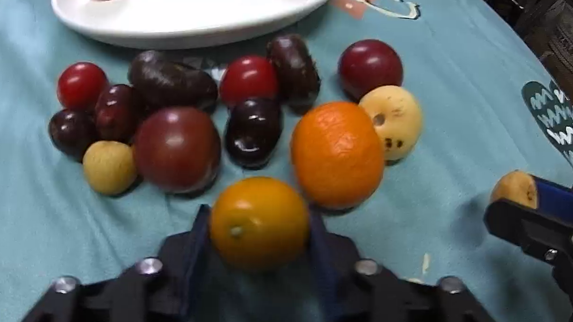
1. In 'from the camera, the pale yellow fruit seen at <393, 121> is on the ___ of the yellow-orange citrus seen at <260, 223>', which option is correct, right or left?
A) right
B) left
A
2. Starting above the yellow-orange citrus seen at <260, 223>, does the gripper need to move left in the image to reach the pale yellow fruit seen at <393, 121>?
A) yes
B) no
B
